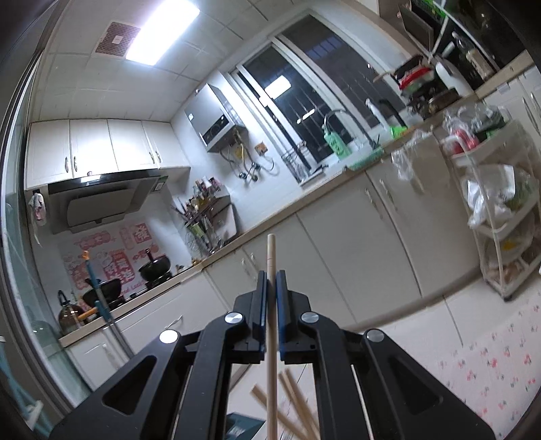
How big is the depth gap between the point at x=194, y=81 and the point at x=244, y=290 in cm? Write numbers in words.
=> thirty-three centimetres
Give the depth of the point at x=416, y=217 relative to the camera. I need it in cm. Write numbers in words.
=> seventy-one centimetres
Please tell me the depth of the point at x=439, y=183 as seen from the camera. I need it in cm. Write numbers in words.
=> fifty-six centimetres
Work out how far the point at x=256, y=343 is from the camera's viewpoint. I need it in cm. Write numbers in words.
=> seven centimetres
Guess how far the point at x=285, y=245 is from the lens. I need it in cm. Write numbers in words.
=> one hundred two centimetres
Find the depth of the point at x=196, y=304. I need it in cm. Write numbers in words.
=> one hundred fourteen centimetres
